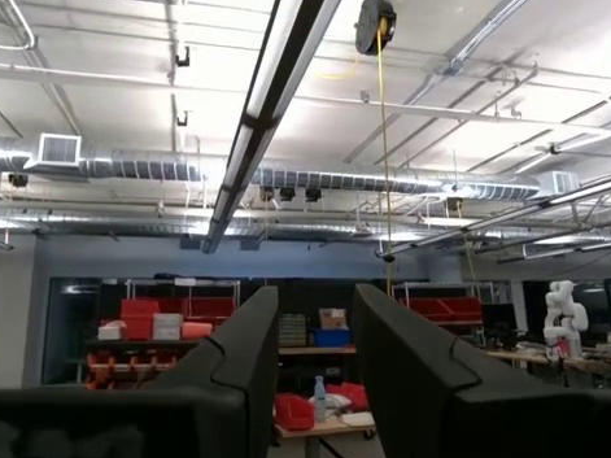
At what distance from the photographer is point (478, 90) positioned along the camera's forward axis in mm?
3416

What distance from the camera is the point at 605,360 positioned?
3324mm

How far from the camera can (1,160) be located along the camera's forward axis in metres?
3.410

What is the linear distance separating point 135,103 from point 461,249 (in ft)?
14.544

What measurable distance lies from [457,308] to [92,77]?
450.3 cm

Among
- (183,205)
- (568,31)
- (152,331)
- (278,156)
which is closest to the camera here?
(152,331)

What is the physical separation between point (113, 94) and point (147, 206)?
6.278 feet

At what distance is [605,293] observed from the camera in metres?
5.591

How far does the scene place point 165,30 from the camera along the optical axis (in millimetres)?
2575

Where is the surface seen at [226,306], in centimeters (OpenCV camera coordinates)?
(-88.9, 86.7, 460.9)

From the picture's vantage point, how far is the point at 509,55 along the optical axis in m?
3.036

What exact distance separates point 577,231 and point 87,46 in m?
5.770

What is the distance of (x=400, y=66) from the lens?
310.0cm

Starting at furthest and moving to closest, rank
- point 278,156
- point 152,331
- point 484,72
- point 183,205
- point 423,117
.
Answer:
point 183,205 → point 278,156 → point 423,117 → point 484,72 → point 152,331

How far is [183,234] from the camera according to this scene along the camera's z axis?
5.183 metres

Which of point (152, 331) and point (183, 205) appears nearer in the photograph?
point (152, 331)

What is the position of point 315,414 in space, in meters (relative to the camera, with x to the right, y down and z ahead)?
(0.052, 1.016, 2.290)

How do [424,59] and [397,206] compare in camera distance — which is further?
[397,206]

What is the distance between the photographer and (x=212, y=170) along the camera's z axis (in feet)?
12.368

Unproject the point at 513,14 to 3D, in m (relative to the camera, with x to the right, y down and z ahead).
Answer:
(1.274, -1.321, 2.669)

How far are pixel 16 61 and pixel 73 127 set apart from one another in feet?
2.992

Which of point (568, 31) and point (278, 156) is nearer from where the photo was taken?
point (568, 31)

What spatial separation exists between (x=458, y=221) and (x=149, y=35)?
164.98 inches
